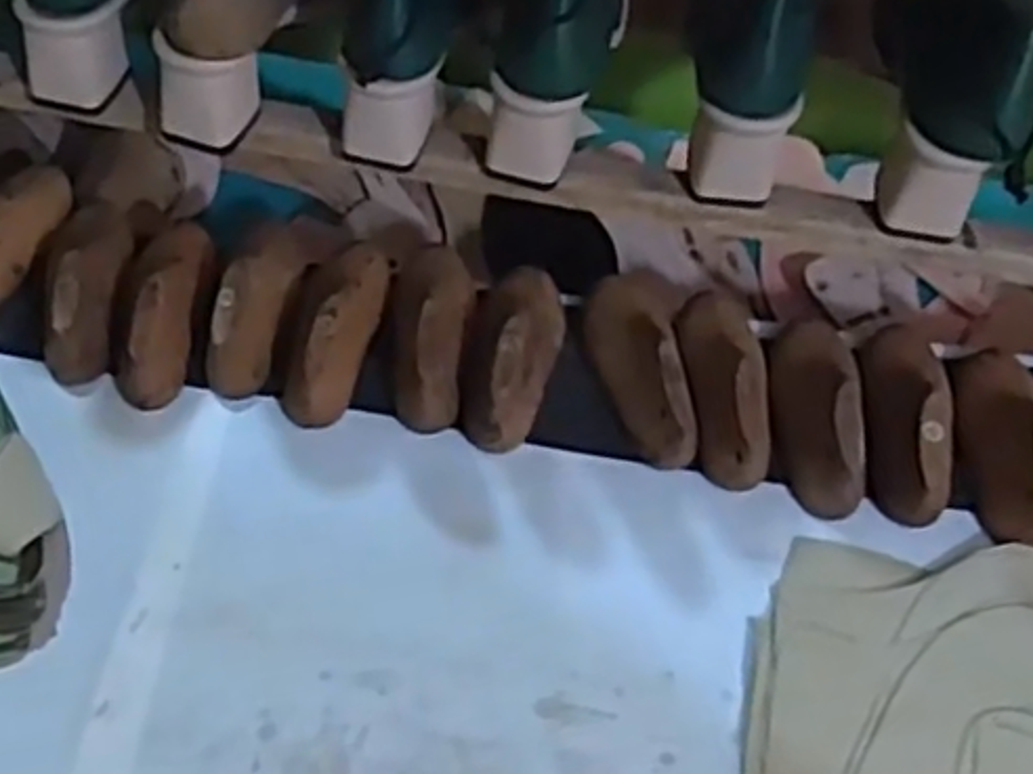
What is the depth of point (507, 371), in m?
0.73
